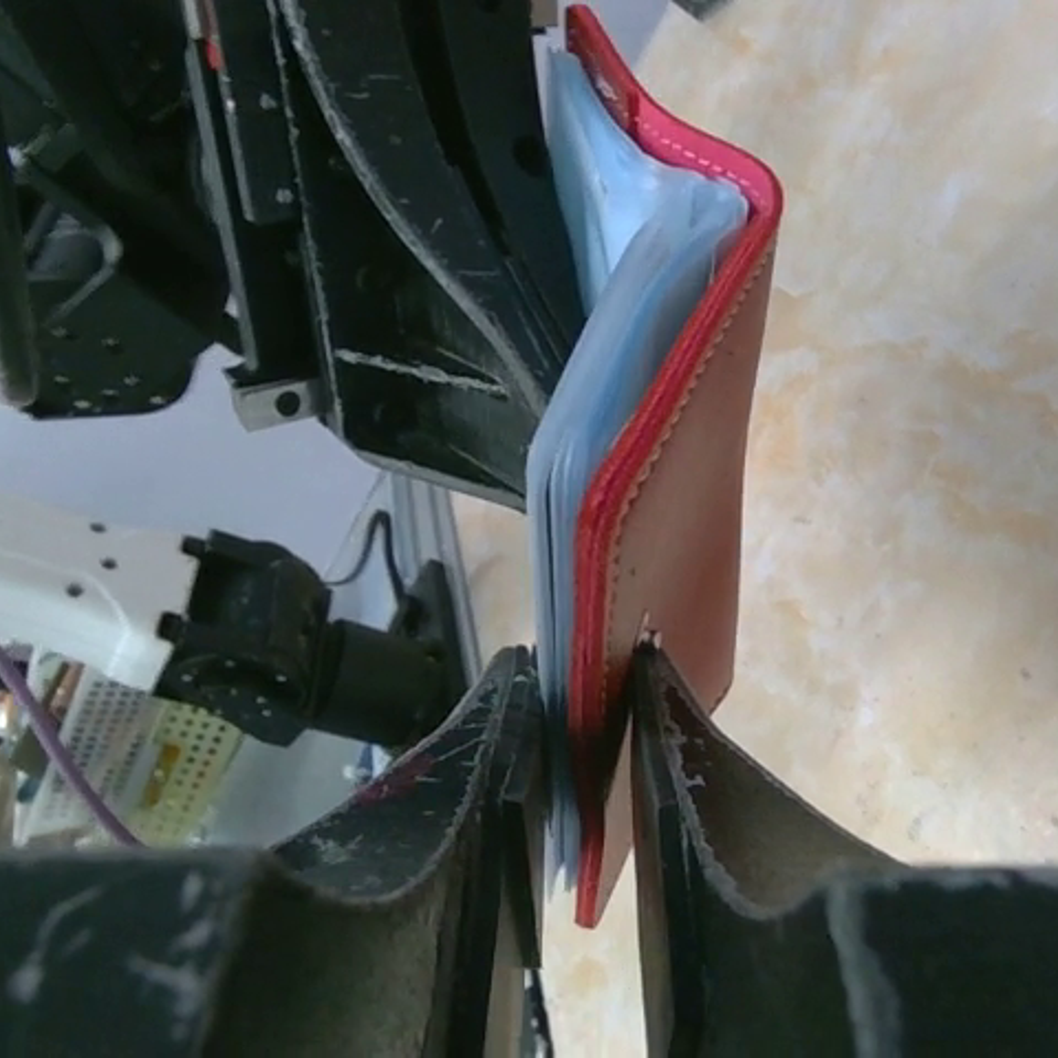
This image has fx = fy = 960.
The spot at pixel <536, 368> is 5.7 inches above the table.
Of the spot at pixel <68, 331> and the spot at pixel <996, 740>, the spot at pixel <996, 740> is lower.
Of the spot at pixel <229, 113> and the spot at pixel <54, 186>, the spot at pixel <229, 113> is lower.
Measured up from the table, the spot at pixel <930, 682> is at 0.0 inches.
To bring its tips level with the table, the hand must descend 5.1 inches.
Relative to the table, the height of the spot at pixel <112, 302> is 8.5 inches.
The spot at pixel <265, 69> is 7.9 inches above the table.
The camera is 8.0 inches above the table.
